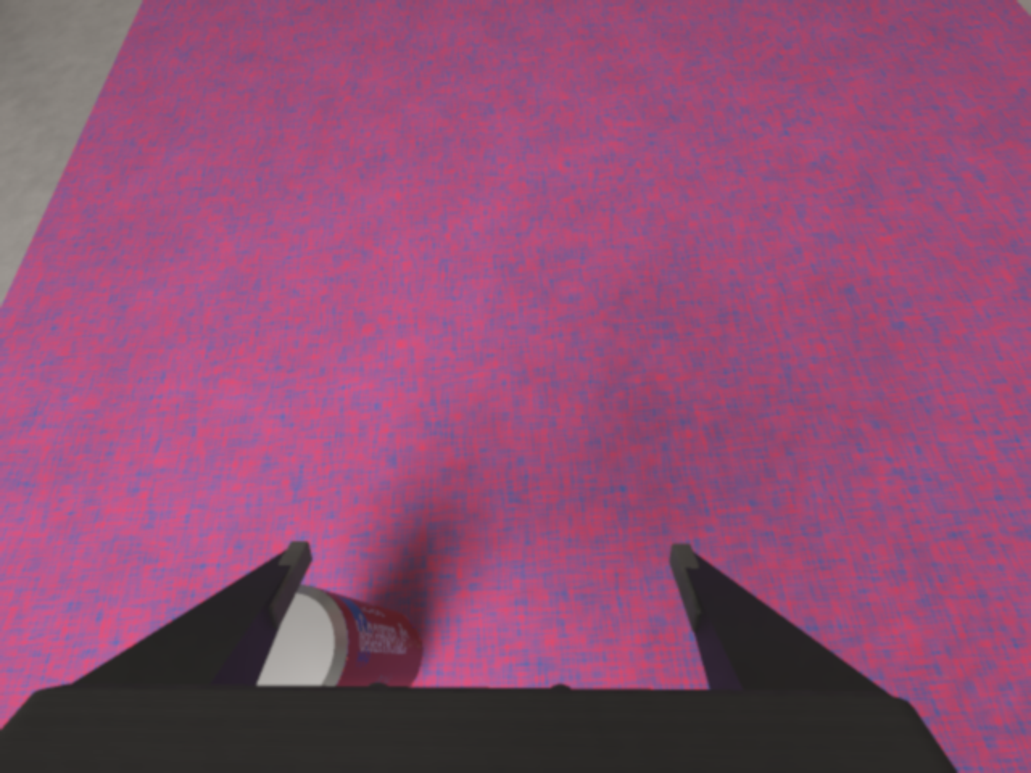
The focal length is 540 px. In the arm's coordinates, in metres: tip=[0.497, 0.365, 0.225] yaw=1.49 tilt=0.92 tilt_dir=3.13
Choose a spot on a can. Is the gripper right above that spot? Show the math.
Can: at (342, 643)
Where the gripper would land if it went straight down: (532, 610)
Error right in the picture ≈ -0.069 m
Error up in the picture ≈ -0.024 m
Picture right, in the arm's axes = (cos(yaw), sin(yaw)) = (cos(1.49), sin(1.49)) = (0.081, 0.997)
Picture up, in the arm's axes = (-sin(yaw), cos(yaw)) = (-0.997, 0.081)
Move = error right × picture right + error up × picture up = -0.069 × (0.081, 0.997) + (-0.024) × (-0.997, 0.081) = (0.018, -0.071) m
Target = tip + move = (0.497, 0.365) + (0.018, -0.071) = (0.515, 0.294) m
Distance to move = √(0.018² + (-0.071)²) = 0.073 m
Lined up (within 0.02 m)? 0.073 ≥ 0.02, so no
